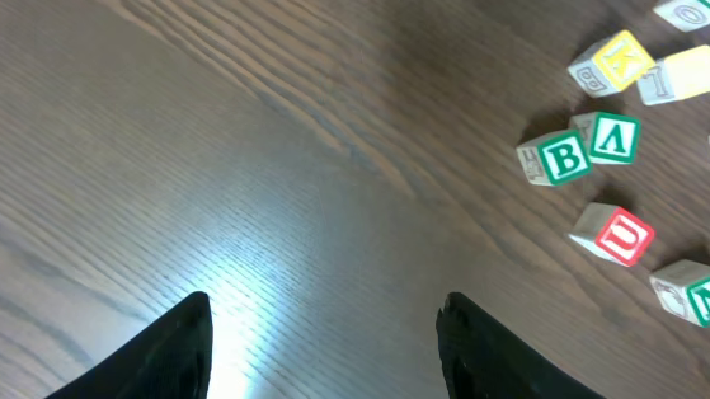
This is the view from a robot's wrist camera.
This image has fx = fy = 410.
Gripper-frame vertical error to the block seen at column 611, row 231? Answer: Down 8cm.
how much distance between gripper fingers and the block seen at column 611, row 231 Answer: 26cm.
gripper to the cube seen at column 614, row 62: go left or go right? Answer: Right.
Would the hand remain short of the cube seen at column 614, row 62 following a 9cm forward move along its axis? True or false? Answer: True.
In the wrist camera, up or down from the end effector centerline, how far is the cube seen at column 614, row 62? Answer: Up 2cm.
